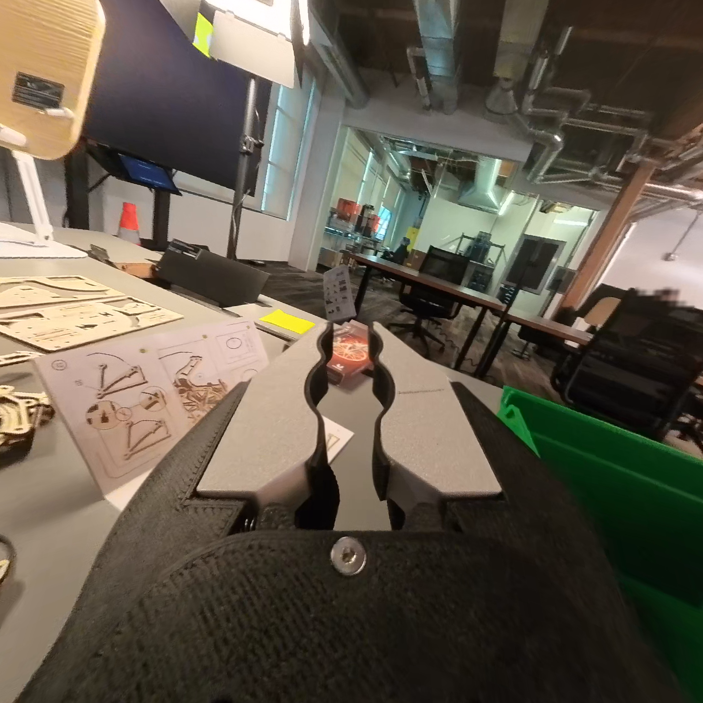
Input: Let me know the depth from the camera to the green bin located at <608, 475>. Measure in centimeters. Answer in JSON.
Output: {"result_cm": 21.0}
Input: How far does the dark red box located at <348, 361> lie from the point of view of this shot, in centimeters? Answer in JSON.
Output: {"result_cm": 39.3}
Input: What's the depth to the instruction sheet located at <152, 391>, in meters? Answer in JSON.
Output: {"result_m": 0.205}
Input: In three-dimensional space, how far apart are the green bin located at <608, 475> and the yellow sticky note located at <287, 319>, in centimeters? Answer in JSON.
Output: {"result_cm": 47.0}
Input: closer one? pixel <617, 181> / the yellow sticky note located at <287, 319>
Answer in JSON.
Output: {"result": "yellow sticky note located at <287, 319>"}
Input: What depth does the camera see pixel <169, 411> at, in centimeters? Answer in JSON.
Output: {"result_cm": 21.0}
